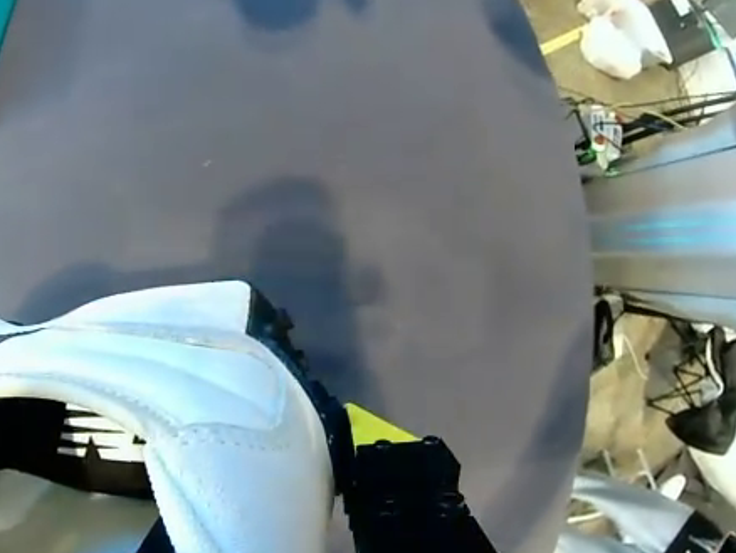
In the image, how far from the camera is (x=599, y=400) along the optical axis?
1311 millimetres

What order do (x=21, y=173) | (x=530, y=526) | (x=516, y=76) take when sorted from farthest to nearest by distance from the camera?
(x=530, y=526), (x=516, y=76), (x=21, y=173)

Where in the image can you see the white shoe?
[170, 432]

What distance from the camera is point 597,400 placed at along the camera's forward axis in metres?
1.307

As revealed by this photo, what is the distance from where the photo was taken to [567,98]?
846 millimetres

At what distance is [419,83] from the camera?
283 mm

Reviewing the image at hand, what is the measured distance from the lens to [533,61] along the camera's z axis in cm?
31.1

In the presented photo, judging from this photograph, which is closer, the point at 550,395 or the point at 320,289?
the point at 320,289

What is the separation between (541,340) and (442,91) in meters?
0.252

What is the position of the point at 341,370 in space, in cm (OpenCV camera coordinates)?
(-2.0, 7.5, 27.7)

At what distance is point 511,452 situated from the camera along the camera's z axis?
32.0cm

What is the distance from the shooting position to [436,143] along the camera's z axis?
0.288 m

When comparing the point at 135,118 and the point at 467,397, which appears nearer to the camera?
the point at 135,118

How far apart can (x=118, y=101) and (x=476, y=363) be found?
0.396 m

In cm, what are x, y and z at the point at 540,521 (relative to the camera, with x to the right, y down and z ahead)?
(23.8, 31.4, 34.2)

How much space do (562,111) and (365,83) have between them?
0.731 feet

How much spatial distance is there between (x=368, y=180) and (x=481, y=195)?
10.2 cm

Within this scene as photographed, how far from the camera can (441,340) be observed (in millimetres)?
295
